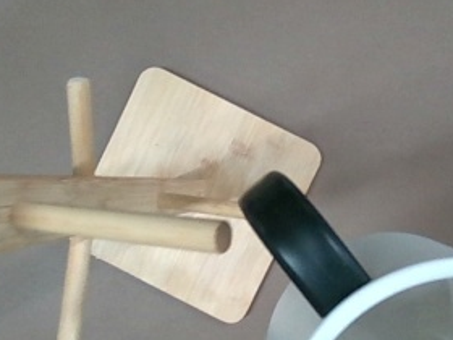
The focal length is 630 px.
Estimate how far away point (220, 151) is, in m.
0.502
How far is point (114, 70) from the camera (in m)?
0.508
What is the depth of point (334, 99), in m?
0.504
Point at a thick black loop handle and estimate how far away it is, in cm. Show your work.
Position in the image: (306, 246)
Edge pixels: (277, 260), (326, 222)
Apparent size = √((326 - 277)² + (260 - 222)²) = 62 px
Physical size ≈ 1.5 cm
Distance from the camera = focal length × physical size / apparent size = 630 × 1.5 / 62 = 15.2 cm
